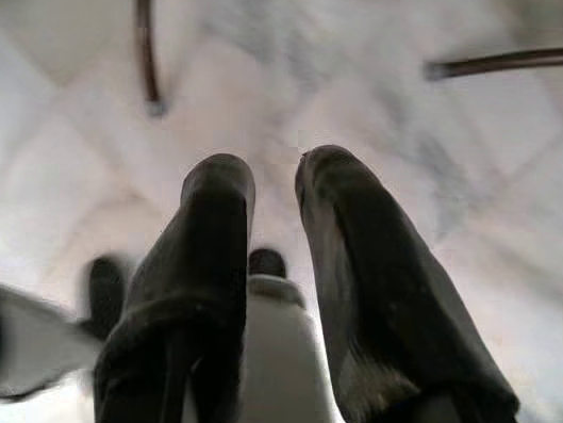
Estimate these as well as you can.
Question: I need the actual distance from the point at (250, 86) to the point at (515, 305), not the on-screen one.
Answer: About 0.495 m.

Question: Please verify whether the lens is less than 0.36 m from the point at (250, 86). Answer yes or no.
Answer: No.

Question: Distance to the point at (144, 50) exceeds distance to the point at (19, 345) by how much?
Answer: About 0.209 m.

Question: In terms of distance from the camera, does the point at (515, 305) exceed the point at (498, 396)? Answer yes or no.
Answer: Yes.

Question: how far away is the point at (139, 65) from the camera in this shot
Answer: About 0.622 m.

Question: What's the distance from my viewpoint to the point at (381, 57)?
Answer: About 0.624 m.

